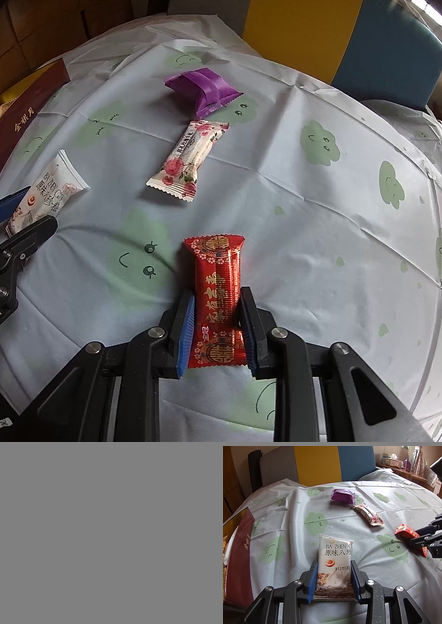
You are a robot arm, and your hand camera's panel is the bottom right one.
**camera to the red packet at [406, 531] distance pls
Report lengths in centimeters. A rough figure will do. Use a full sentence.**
The estimated depth of the red packet at [406, 531] from the camera is 14 centimeters.

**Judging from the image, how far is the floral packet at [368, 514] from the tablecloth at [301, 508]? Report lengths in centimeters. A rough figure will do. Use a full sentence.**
A straight line from the floral packet at [368, 514] to the tablecloth at [301, 508] would be 15 centimeters long.

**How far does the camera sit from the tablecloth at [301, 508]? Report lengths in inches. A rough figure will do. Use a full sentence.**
The depth of the tablecloth at [301, 508] is 9 inches.

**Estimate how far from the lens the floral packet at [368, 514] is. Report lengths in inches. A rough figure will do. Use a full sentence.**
Looking through the camera, the floral packet at [368, 514] is about 7 inches away.

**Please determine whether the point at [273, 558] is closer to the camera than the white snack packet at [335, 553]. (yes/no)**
No.

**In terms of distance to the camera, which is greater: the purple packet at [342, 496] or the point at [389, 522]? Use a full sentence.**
When the purple packet at [342, 496] and the point at [389, 522] are compared by camera distance, the farther is the purple packet at [342, 496].

